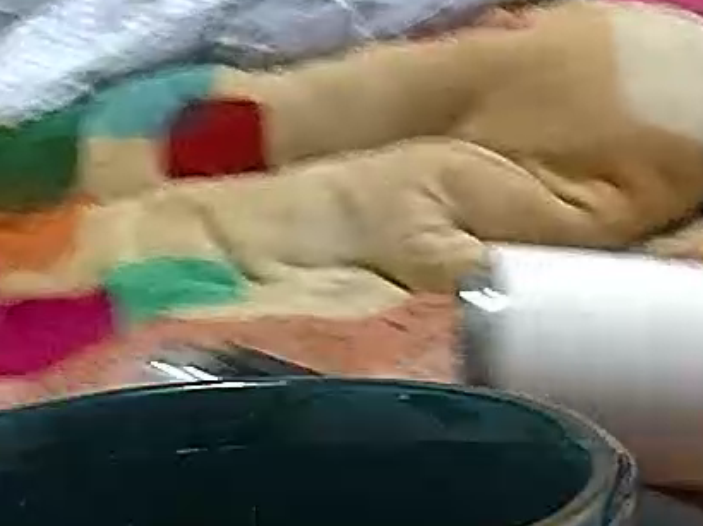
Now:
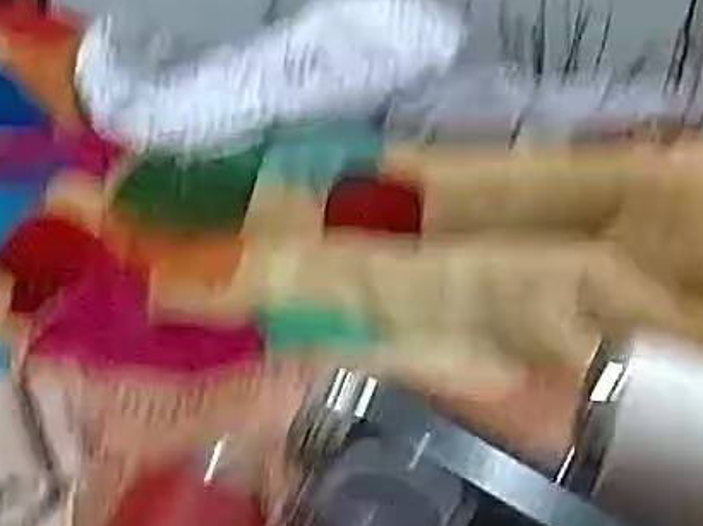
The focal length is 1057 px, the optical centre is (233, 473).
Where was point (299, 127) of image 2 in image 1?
[123, 76]
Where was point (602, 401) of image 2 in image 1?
[489, 320]
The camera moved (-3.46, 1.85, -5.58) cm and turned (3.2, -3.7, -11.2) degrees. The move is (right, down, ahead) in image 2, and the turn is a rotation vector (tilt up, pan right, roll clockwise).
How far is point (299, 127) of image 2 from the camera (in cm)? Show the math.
Same point in image 1: (123, 76)
Lens distortion: too large to triangulate
Depth by eye ≈ 90.0 cm
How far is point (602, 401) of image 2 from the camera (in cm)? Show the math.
Same point in image 1: (489, 320)
Lens distortion: too large to triangulate
Depth by eye ≈ 39.4 cm
